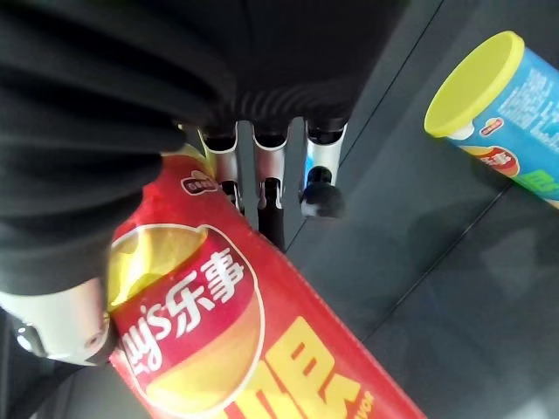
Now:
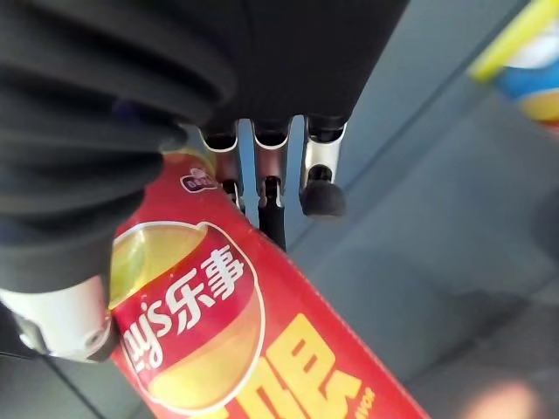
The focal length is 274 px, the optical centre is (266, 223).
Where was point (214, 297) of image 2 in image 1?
moved
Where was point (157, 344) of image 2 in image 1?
moved
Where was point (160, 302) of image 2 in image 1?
moved
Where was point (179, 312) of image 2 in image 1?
moved
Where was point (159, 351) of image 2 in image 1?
moved
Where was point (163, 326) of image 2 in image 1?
moved
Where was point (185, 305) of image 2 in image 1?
moved
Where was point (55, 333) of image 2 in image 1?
on the gripper
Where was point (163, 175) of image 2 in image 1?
on the gripper
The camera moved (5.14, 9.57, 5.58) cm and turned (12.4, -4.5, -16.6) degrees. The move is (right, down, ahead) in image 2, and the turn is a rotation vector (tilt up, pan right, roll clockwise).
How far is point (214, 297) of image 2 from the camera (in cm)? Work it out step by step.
Same point in image 1: it moved, so can't triangulate
Depth ≈ 8.1 cm
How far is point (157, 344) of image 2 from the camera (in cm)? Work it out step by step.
Same point in image 1: it moved, so can't triangulate
Depth ≈ 8.0 cm
